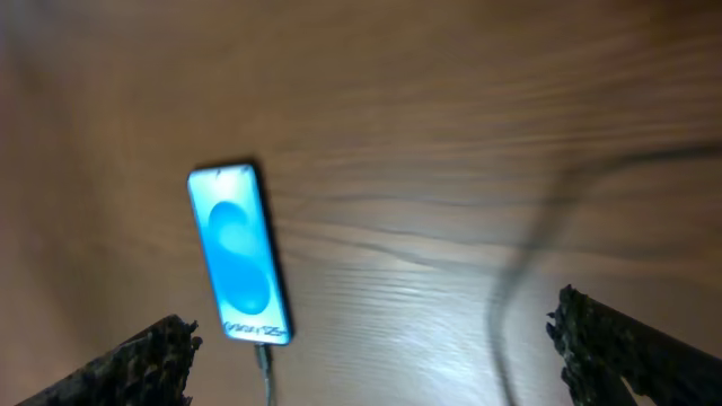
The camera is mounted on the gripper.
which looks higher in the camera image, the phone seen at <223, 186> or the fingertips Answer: The phone seen at <223, 186>.
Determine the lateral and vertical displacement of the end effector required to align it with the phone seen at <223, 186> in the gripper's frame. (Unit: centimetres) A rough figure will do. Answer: Left: 11 centimetres, down: 4 centimetres.
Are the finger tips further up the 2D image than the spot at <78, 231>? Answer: No.
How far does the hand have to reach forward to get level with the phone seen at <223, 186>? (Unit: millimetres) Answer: About 203 millimetres.
